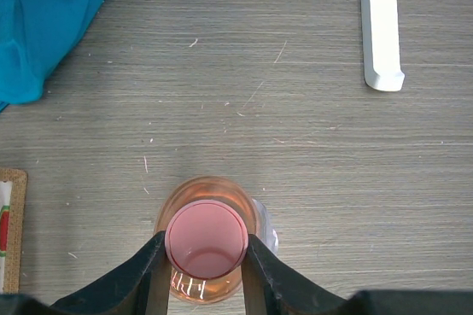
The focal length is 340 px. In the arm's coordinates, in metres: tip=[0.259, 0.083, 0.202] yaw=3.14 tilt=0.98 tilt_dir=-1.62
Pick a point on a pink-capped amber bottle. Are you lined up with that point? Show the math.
Pink-capped amber bottle: at (199, 192)
Spot straight below the gripper: (206, 240)
Error right in the image: about -0.003 m
Error up in the image: about 0.023 m
Image right, in the arm's axes = (cos(yaw), sin(yaw)) = (cos(3.14), sin(3.14)) = (-1.000, 0.002)
Image up, in the arm's axes = (-sin(yaw), cos(yaw)) = (-0.002, -1.000)
Move = error right * image right + error up * image up = -0.003 * (-1.000, 0.002) + 0.023 * (-0.002, -1.000) = (0.003, -0.023) m
Target = tip + move = (0.259, 0.083) + (0.003, -0.023) = (0.262, 0.060) m
Distance to move = sqrt(0.003^2 + (-0.023)^2) = 0.023 m
Lined up (within 0.02 m)? 0.023 >= 0.02, so no
